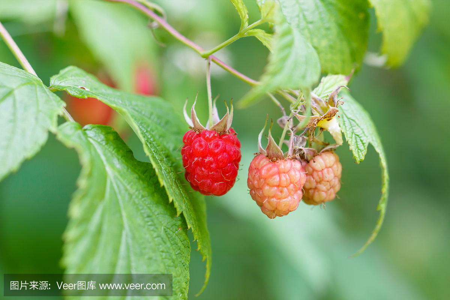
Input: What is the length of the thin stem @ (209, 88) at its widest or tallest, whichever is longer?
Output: 2.1 centimetres
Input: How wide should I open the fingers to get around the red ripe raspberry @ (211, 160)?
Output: 1.7 centimetres
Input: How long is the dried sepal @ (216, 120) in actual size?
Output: 1.5 centimetres
